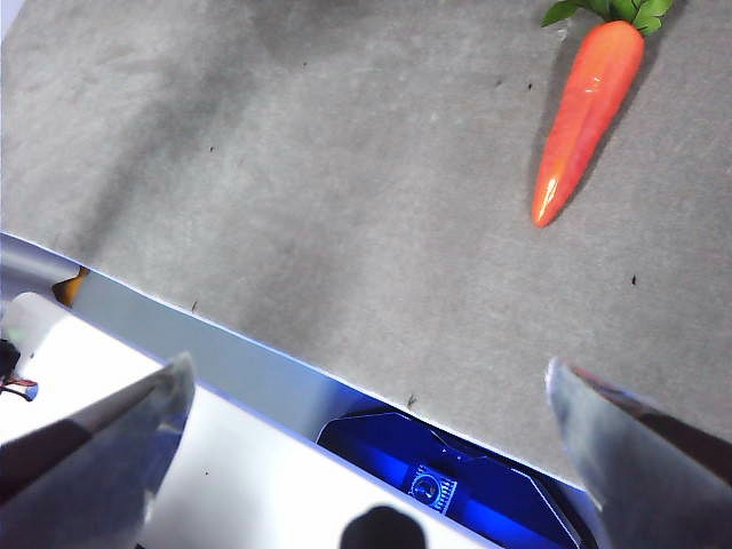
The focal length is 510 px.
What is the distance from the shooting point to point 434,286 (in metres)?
0.372

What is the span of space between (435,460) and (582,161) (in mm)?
771

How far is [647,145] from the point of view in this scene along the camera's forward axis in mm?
339

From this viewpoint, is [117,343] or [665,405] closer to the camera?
[665,405]

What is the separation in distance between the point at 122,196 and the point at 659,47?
1.624ft

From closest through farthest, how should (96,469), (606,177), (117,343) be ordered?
(96,469)
(606,177)
(117,343)

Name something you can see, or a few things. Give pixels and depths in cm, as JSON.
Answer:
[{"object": "carrot", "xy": [587, 111], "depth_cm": 33.2}]

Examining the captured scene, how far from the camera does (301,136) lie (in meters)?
0.462

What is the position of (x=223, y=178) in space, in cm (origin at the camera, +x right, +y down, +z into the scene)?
(-14.2, -8.8, 48.5)

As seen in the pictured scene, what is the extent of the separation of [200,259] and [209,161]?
10.0 cm

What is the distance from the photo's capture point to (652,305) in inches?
12.29

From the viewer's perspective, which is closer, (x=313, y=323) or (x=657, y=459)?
(x=657, y=459)

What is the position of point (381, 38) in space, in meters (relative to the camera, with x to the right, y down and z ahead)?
(0.005, -0.207, 0.457)

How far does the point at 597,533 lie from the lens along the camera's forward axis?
0.838m

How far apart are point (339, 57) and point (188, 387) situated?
0.411 metres

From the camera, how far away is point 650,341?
307 millimetres

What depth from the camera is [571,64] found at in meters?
0.377

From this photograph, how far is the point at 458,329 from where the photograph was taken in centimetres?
35.6
